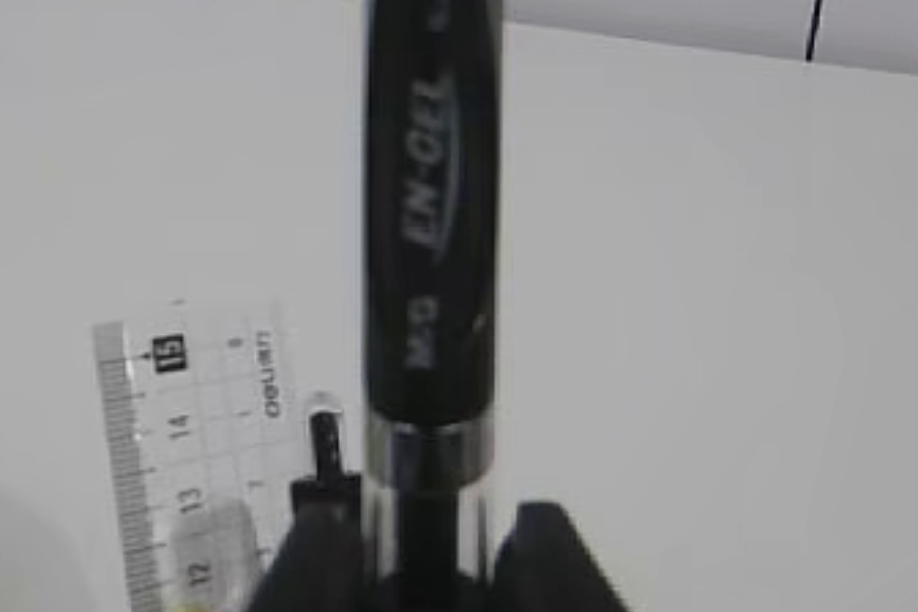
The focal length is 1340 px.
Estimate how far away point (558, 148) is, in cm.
64.4
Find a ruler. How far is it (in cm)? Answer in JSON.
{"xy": [206, 443], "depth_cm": 18.2}
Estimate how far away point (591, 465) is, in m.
0.405
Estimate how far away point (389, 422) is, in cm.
10.5
